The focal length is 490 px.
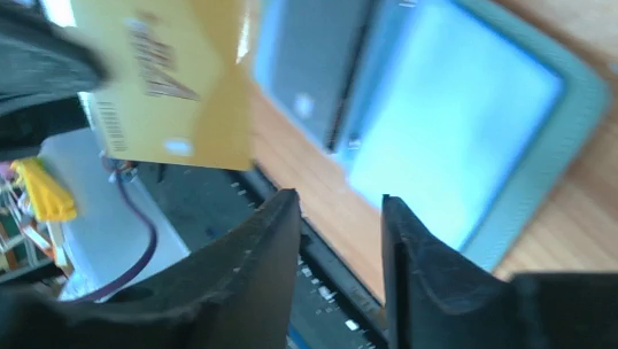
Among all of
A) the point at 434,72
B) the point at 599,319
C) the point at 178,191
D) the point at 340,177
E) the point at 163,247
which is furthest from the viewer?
the point at 163,247

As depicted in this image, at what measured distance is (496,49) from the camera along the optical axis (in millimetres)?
147

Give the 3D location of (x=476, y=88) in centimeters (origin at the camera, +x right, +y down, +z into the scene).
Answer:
(5.6, -2.8, 15.8)

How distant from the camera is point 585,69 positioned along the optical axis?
132mm

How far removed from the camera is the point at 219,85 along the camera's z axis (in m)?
0.16

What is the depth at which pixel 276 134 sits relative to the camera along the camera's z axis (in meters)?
0.28

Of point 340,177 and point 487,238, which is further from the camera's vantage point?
point 340,177

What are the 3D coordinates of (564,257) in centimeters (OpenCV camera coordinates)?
(8.7, 2.9, 16.2)

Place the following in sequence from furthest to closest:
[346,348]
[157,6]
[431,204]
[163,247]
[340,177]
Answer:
[163,247] > [346,348] > [340,177] > [431,204] > [157,6]

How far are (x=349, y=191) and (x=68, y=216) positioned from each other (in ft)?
2.03

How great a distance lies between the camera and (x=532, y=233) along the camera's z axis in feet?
0.55

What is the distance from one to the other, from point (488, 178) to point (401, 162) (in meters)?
0.04

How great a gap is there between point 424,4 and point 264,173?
6.54 inches

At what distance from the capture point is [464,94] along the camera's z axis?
16.2 centimetres

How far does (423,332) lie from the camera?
0.228 ft

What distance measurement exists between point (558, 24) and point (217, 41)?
0.10 meters

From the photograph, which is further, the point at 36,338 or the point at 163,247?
the point at 163,247

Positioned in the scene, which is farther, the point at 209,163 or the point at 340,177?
the point at 340,177

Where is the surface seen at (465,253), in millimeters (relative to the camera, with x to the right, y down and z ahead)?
(61, 31, 189)

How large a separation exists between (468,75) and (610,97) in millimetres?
44

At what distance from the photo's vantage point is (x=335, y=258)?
283 millimetres

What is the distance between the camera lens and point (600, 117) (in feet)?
0.45

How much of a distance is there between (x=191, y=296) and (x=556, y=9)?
0.13 m
